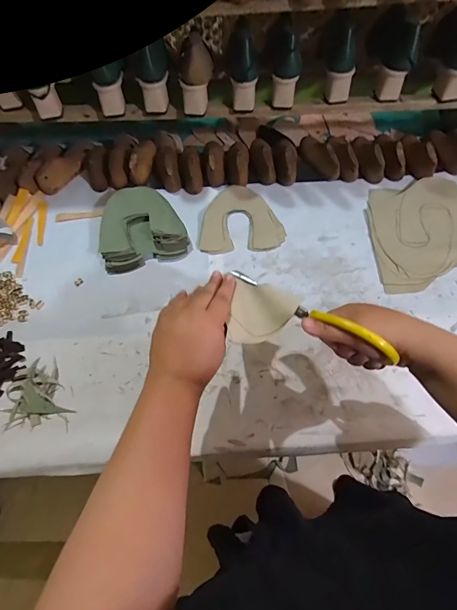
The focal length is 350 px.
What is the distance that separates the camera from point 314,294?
26.43 inches

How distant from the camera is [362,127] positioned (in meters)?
1.058

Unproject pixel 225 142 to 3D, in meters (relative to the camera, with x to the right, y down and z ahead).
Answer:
(-0.010, -0.495, 1.066)

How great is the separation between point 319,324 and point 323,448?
0.268 m

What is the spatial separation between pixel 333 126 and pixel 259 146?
433 mm

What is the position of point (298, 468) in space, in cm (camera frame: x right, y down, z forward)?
(24.3, 56.6, 121.5)

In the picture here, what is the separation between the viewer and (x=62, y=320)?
2.190ft

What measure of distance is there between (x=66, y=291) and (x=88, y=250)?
0.101m

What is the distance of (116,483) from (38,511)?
3.988ft

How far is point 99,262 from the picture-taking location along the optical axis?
722 mm

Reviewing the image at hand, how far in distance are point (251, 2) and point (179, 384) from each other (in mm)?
647

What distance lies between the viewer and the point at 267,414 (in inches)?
22.49

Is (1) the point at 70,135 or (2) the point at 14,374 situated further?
(1) the point at 70,135

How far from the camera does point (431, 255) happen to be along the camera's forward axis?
27.39 inches

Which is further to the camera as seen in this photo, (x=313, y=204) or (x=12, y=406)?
(x=313, y=204)

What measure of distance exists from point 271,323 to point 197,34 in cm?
62.5

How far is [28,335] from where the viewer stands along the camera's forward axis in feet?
2.146

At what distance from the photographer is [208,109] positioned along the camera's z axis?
775 mm

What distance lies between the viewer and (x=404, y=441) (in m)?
0.552

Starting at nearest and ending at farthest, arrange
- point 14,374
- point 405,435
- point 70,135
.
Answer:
point 405,435 → point 14,374 → point 70,135

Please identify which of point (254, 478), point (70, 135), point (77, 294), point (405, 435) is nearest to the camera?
point (405, 435)

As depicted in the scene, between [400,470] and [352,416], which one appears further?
[400,470]

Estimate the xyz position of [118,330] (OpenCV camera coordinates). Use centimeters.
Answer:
(-20.5, 4.7, 65.4)
